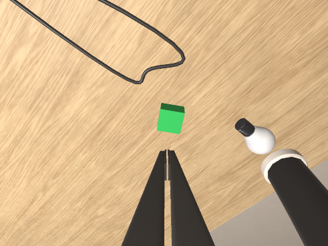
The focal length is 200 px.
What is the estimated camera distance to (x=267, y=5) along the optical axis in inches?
11.68

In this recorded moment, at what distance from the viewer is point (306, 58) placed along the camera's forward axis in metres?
0.330

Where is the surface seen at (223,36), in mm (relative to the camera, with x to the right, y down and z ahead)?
(96, -138, 320)

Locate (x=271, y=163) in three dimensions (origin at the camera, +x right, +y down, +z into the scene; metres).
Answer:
(0.222, 0.083, 0.414)

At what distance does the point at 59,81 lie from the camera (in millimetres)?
367

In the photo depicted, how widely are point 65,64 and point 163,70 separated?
0.545 feet

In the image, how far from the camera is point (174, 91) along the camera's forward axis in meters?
0.368

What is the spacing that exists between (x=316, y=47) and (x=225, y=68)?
0.489 feet

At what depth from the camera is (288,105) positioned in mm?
372

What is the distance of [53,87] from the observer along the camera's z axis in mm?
372

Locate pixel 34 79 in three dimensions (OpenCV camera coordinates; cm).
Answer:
(-22.7, -7.6, 36.7)

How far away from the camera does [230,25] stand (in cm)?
31.2

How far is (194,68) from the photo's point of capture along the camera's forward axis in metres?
0.346

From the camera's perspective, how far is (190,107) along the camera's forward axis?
0.381m
